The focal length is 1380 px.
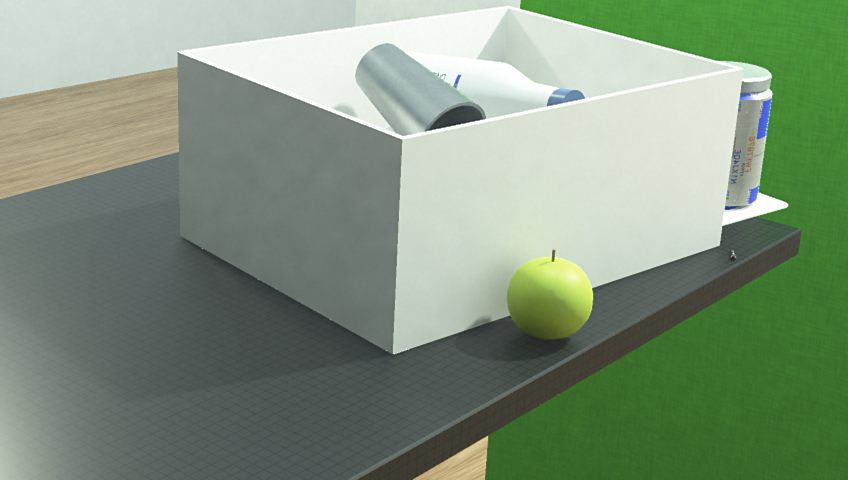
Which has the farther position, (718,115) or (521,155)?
(718,115)

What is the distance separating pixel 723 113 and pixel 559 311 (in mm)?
298

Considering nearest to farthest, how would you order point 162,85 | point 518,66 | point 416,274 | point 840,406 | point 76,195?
point 416,274, point 76,195, point 518,66, point 840,406, point 162,85

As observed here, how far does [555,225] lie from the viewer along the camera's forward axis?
3.703ft

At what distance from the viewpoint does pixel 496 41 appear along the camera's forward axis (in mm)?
1442

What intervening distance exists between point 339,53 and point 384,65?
15.4cm

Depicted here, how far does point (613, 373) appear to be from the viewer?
198.5 centimetres

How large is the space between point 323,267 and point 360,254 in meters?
0.052

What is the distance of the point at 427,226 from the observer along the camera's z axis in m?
1.030

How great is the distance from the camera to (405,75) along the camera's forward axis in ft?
3.766

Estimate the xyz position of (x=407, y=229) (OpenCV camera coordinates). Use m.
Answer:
(-0.012, -0.008, 1.017)

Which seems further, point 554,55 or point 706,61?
point 554,55

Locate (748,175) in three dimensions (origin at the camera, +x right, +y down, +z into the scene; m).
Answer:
(0.323, -0.064, 1.380)

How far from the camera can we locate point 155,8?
490.1cm

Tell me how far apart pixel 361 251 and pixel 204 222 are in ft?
0.730

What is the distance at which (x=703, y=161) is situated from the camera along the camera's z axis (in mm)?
1239

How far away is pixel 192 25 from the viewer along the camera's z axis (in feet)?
16.542

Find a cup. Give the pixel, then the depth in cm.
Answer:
[411,93], 113.3 cm
